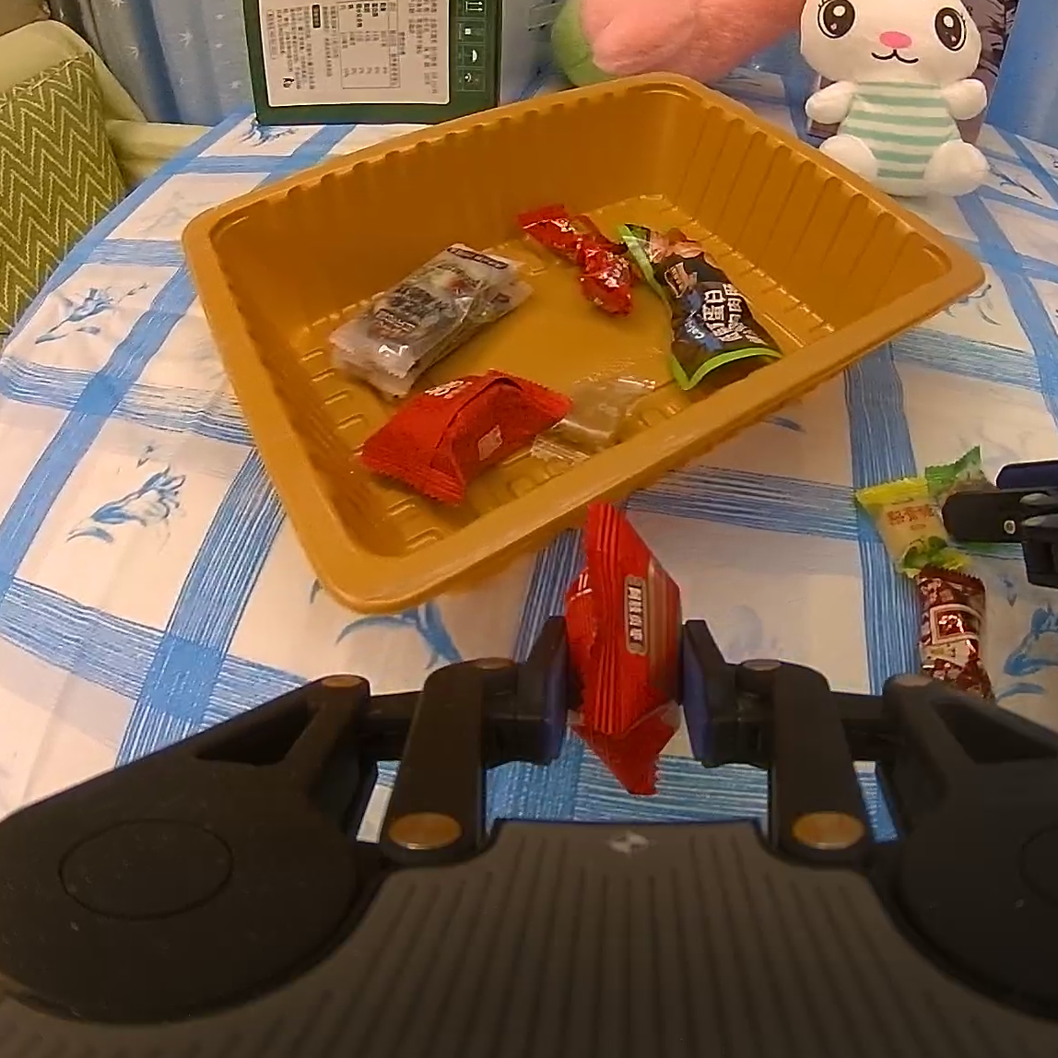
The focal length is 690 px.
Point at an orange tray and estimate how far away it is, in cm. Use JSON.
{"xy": [837, 268], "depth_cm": 30.3}
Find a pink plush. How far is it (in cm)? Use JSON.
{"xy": [657, 6], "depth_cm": 40.5}
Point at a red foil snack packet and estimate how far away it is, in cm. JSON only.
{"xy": [458, 427], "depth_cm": 22.5}
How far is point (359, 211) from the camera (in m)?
0.28
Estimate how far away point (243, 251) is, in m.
0.25
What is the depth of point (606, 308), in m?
0.30
